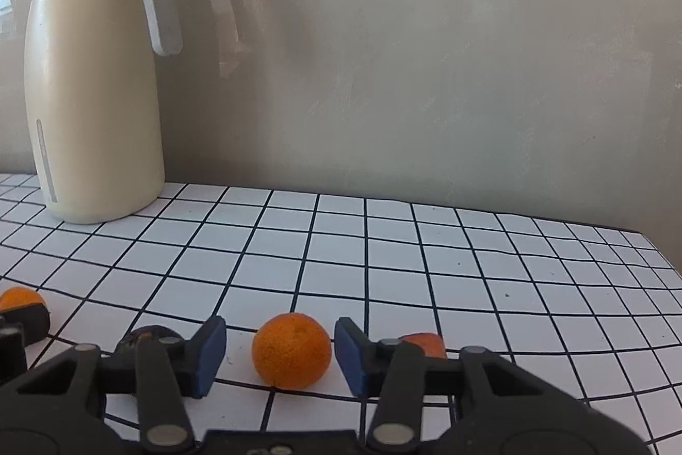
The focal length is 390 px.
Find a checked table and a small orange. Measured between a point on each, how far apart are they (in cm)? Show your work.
Checked table: at (445, 255), depth ≈ 29.8 cm
Small orange: at (291, 351), depth ≈ 17.6 cm
Offset across the image ≈ 13.6 cm
Depth offset = 29.8 - 17.6 = 12.2 cm
Straight-line distance = √(offset across the image² + depth offset²) = √(13.6² + 12.2²) = 18.3 cm
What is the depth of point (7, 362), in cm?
10.5
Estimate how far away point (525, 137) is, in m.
0.349
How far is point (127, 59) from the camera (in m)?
0.284
